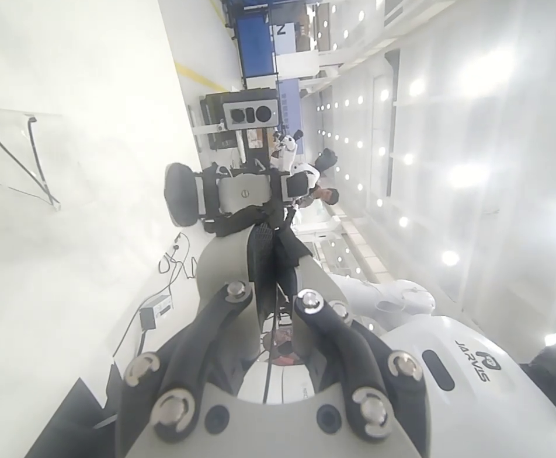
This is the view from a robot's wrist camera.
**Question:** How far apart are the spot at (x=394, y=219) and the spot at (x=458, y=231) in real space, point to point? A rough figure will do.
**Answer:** Looks like 162 centimeters.

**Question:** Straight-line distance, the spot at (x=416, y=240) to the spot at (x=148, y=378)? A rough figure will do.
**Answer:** 604 centimeters or so.

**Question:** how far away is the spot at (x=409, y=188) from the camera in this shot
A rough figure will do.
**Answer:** Looks like 544 centimeters.

